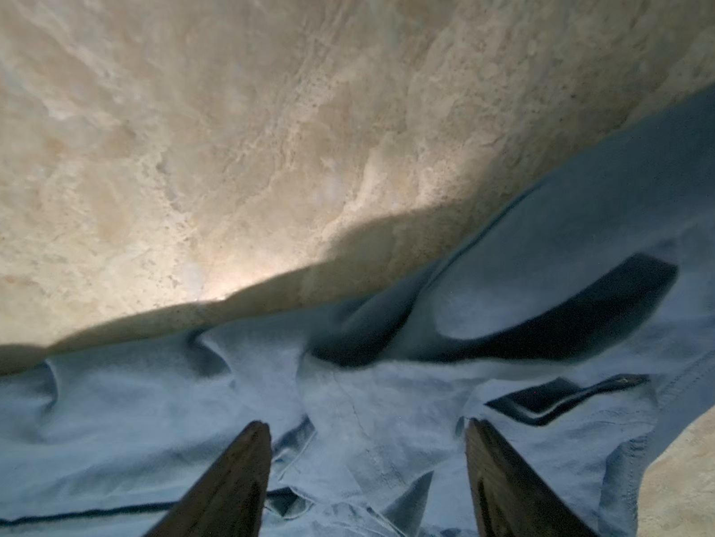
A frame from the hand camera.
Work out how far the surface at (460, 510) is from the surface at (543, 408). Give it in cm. Roughly 11.4 cm
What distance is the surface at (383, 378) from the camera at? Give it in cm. Roughly 10.1 cm
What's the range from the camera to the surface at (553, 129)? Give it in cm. Roughly 9.9 cm
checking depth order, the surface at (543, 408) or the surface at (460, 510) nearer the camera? The surface at (543, 408)
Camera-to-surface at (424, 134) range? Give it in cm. Roughly 10.1 cm
